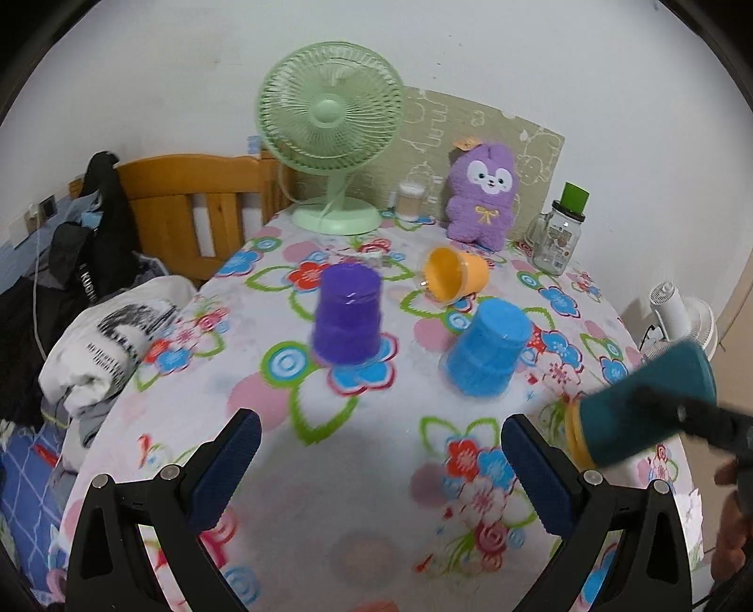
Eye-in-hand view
Prompt: If a robot cleared objects in order of distance from the camera, farthest first, would the purple cup near (348, 315) be cleared before the green lid?
Response: no

Prompt: Suppose a depth-based mist overlay is applied to the picture. Which of the green lid or the purple cup near (348, 315) would be hidden less by the mist?
Response: the purple cup

Prompt: Measuring each object's horizontal distance from the right edge of the image, which is farther, the orange cup near (451, 273) or the green lid?
Response: the orange cup

Prompt: Suppose the image is cut in two down the middle and only the left piece is saved. Is the green lid in the saved piece?
Response: no

